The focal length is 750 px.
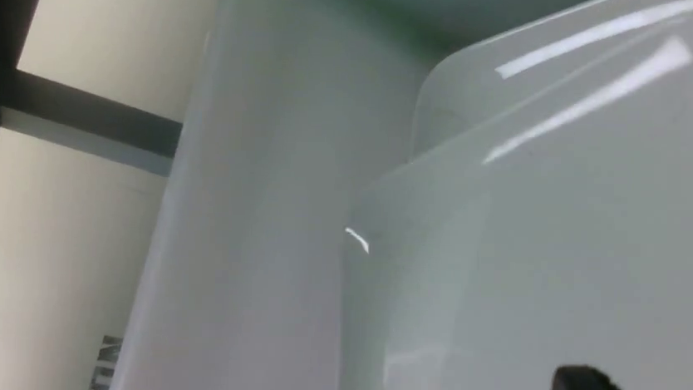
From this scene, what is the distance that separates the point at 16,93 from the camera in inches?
59.97

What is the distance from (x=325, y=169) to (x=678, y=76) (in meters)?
0.210

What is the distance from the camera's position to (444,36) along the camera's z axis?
47.1 cm

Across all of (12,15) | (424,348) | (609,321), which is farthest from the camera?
(12,15)

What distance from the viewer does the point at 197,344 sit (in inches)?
15.97

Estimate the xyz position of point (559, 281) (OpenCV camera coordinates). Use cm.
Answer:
(9.3, 3.8, 32.5)

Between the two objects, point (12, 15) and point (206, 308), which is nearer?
point (206, 308)

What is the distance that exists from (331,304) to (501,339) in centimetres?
13.1

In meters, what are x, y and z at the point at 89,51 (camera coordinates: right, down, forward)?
(-0.509, -0.283, 1.535)

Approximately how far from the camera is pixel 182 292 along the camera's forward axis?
1.318ft

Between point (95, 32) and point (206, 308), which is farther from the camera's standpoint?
point (95, 32)

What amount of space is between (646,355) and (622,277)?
1.32 inches

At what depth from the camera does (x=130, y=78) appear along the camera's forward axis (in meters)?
1.570

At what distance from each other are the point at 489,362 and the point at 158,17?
140.3cm

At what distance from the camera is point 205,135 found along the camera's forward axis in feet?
1.344

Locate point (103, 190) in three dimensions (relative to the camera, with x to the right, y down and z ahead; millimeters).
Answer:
(-529, -10, 1672)

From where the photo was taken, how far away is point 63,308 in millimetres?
1621

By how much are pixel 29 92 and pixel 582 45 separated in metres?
1.403

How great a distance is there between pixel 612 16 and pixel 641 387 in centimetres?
15.8

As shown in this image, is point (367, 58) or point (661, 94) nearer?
point (661, 94)

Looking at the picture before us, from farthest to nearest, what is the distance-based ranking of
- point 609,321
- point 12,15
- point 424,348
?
point 12,15
point 424,348
point 609,321

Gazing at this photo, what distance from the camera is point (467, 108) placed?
1.324 feet

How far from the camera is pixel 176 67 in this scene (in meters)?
1.605
